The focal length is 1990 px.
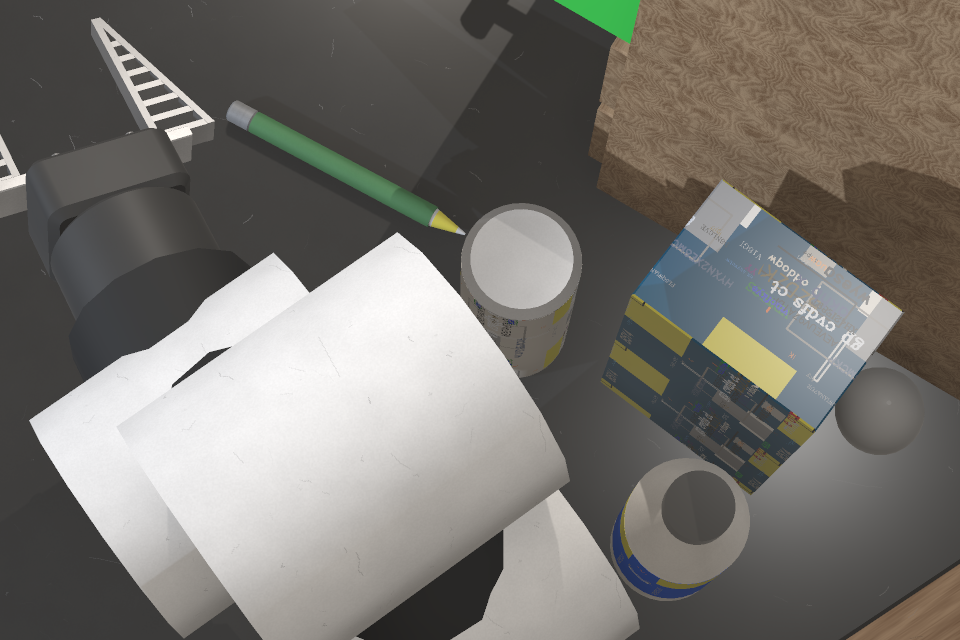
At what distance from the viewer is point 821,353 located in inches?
31.88

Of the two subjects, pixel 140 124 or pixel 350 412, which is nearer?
pixel 350 412

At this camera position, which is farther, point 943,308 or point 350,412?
point 943,308

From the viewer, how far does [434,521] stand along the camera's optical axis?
2.198ft

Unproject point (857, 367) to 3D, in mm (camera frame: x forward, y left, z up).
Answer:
(808, -153, -19)

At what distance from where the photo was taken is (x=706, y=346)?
81.0 centimetres

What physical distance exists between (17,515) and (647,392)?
313mm

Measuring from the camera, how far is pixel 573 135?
1.020 metres

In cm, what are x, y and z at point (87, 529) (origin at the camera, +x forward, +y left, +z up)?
(97.1, 19.2, -10.2)

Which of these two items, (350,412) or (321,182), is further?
(321,182)

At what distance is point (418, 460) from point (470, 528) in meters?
0.037

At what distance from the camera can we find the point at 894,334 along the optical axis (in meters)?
0.957

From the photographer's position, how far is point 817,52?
2.378 ft

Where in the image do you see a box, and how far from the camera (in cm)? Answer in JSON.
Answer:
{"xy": [744, 338], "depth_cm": 81.1}

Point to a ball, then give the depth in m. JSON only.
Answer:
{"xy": [880, 411], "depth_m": 0.946}

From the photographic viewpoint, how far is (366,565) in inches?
26.18

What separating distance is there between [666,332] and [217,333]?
0.611 feet

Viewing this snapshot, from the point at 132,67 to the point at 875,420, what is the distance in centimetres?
38.7

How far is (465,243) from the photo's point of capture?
87.1cm
